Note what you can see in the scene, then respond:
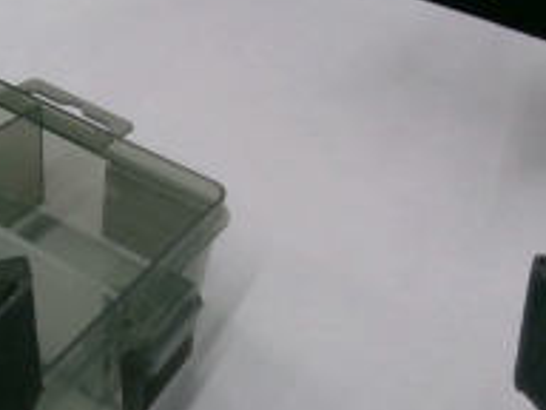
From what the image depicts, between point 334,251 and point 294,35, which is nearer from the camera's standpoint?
point 334,251

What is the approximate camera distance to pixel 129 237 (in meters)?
0.184

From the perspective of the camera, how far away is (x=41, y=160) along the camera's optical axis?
0.184m

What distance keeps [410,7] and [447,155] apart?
18.1 centimetres

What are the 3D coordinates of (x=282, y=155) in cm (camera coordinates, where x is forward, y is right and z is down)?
(25.8, 0.3, -2.0)

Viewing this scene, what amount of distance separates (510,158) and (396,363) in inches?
6.06

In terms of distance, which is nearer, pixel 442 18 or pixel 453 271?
pixel 453 271

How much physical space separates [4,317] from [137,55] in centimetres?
23.9

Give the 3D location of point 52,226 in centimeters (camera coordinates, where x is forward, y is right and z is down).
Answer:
(19.2, -7.1, 0.7)

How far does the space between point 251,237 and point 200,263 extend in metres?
0.055

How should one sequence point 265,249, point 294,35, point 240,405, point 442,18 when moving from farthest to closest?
point 442,18 → point 294,35 → point 265,249 → point 240,405

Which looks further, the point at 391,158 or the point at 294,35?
the point at 294,35

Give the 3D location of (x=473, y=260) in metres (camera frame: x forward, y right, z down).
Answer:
(0.232, 0.073, 0.021)

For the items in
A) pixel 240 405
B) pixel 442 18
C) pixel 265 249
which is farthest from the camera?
pixel 442 18

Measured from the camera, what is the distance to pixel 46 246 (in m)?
0.187

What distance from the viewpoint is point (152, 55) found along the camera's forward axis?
0.301 m

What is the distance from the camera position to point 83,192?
18.4cm

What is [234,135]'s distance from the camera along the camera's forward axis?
0.857ft

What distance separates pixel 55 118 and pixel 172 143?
2.89 inches

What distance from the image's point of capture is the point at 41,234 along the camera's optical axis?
7.43 inches

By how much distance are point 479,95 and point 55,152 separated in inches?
9.67

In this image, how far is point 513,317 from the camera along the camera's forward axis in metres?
0.213

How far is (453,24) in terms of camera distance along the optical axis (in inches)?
16.81
